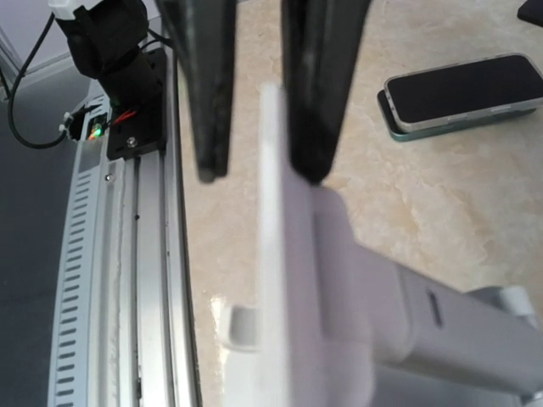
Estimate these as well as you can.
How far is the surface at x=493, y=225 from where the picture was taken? 31.4 cm
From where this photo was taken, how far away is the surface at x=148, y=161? 45.2 cm
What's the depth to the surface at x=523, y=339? 9.8 cm
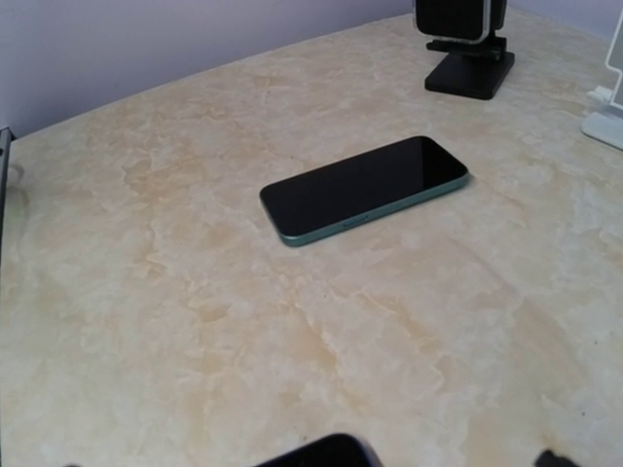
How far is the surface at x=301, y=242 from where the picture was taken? 32.7 cm
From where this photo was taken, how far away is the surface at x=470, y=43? 43.4 cm
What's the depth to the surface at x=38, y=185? 44.3 cm
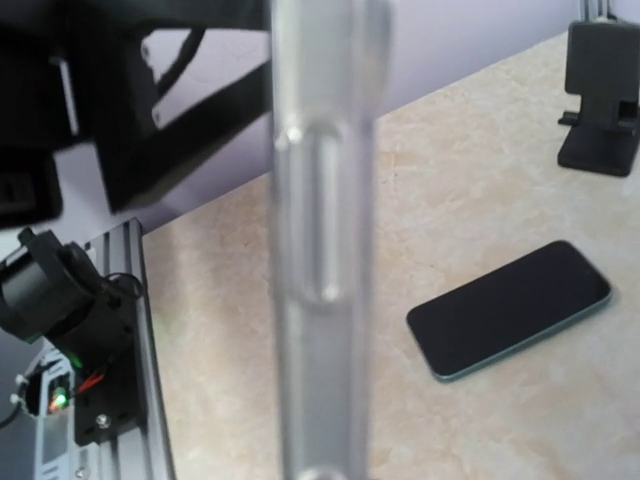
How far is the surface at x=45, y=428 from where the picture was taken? 42.7 cm
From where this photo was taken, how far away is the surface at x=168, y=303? 50.1 cm
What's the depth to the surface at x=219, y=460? 35.5 cm
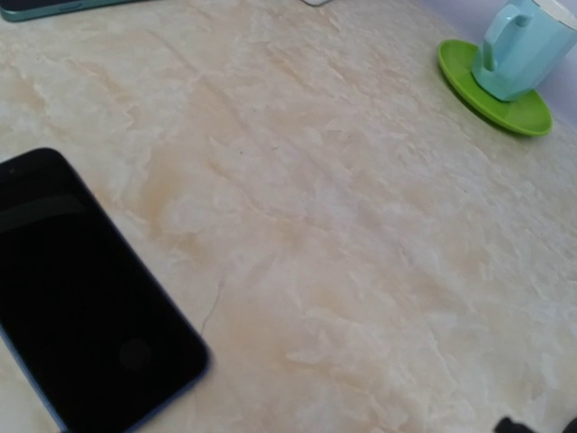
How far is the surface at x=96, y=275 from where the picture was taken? 20.1 cm
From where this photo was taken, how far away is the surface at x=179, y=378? 18.8 cm
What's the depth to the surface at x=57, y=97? 26.5 cm
